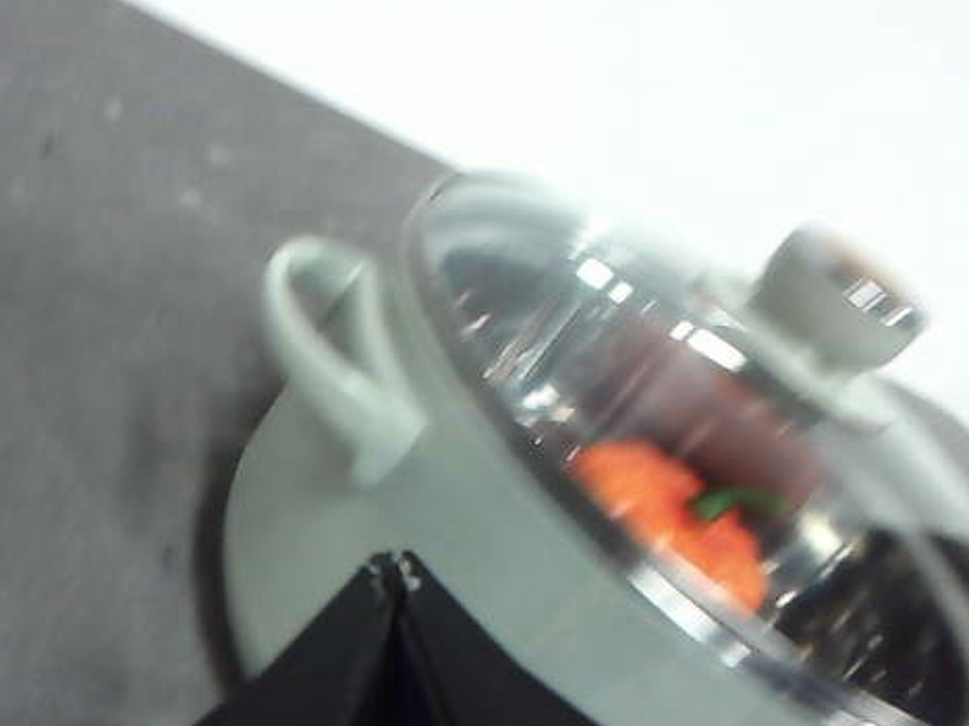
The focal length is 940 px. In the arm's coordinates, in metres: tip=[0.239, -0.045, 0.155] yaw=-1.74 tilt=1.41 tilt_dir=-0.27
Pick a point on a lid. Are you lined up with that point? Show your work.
Lid: at (706, 417)
Where the gripper would land, going straight down: below the picture
Error right in the picture ≈ 0.139 m
Error up in the picture ≈ 0.177 m
Picture right, in the arm's axes = (cos(yaw), sin(yaw)) = (cos(-1.74), sin(-1.74)) = (-0.168, -0.986)
Picture up, in the arm's axes = (-sin(yaw), cos(yaw)) = (0.986, -0.168)
Move = error right × picture right + error up × picture up = 0.139 × (-0.168, -0.986) + 0.177 × (0.986, -0.168) = (0.151, -0.167) m
Target = tip + move = (0.239, -0.045) + (0.151, -0.167) = (0.390, -0.212) m
Length of the move = √(0.151² + (-0.167)²) = 0.225 m
Lined up (within 0.02 m)? 0.225 ≥ 0.02, so no
